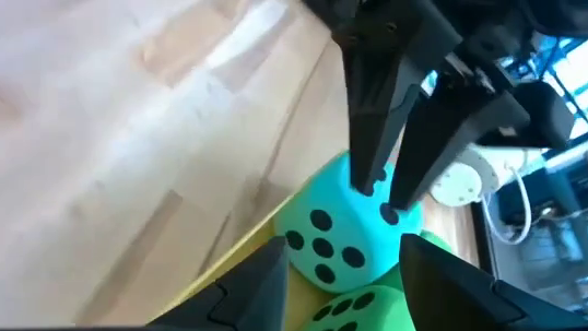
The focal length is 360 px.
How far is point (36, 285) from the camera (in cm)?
17.1
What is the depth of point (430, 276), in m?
0.085
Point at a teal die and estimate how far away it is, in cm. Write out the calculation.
Location: (340, 225)
Opposite edges: (309, 181), (391, 266)
Apparent size = sqrt((391 - 309)**2 + (266 - 181)**2) = 118 px
True size ~ 7.7 cm
Distance from the camera = focal length * true size / apparent size = 360 * 7.7 / 118 = 23.5 cm
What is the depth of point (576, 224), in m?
3.054
